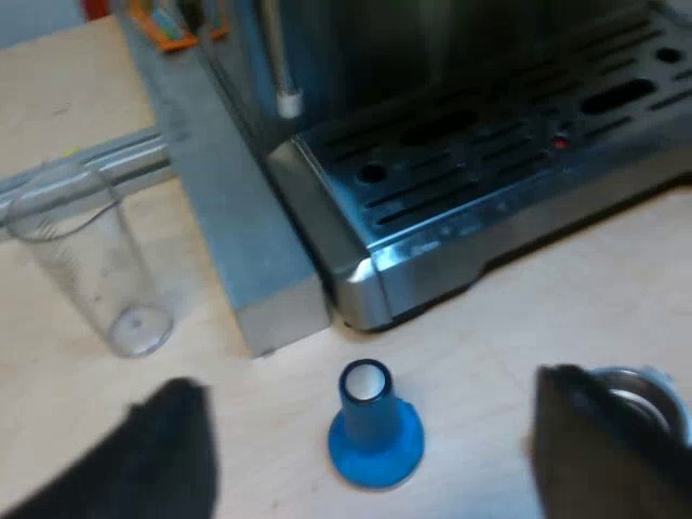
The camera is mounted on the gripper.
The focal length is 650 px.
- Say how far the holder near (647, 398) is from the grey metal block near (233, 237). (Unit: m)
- roughly 0.239 meters
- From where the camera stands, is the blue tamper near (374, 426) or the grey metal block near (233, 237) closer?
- the blue tamper
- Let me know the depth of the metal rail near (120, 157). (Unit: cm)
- roughly 48.5 centimeters
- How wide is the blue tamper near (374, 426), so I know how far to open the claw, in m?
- roughly 0.047 meters
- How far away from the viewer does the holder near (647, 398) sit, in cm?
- roughly 32.2 centimeters
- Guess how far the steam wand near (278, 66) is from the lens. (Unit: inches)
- roughly 15.3 inches
